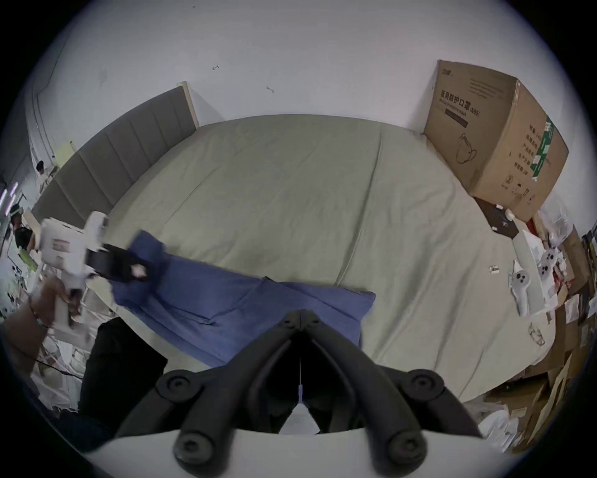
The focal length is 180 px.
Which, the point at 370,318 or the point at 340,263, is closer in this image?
the point at 370,318

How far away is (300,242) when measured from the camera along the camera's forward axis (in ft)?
1.11

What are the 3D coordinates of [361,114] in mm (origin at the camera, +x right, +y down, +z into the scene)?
(361, -721, 810)

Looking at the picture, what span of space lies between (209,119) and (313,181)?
3.625ft

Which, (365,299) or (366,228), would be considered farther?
(366,228)

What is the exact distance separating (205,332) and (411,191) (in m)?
0.57

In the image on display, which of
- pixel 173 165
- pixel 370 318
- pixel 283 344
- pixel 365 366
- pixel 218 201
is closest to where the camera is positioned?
pixel 365 366

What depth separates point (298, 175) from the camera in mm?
470

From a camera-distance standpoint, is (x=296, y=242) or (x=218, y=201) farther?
(x=218, y=201)

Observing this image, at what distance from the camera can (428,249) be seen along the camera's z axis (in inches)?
12.12

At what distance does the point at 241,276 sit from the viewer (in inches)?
11.63

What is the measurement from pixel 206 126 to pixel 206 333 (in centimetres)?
128.6

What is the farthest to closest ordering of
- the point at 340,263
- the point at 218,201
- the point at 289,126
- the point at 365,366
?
the point at 289,126
the point at 218,201
the point at 340,263
the point at 365,366

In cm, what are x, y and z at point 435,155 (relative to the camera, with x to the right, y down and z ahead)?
(61.8, -38.0, 57.8)

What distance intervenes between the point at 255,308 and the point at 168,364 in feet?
0.67

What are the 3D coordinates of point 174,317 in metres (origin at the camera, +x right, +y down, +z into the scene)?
(-0.221, 0.140, 0.245)

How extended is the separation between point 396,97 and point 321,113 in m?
0.46

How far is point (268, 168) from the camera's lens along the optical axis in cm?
50.4

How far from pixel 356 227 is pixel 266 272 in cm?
20.2

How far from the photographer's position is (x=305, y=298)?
26.0 cm

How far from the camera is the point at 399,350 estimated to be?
0.21 metres

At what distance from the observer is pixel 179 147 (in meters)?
0.78

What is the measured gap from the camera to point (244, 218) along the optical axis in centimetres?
38.7
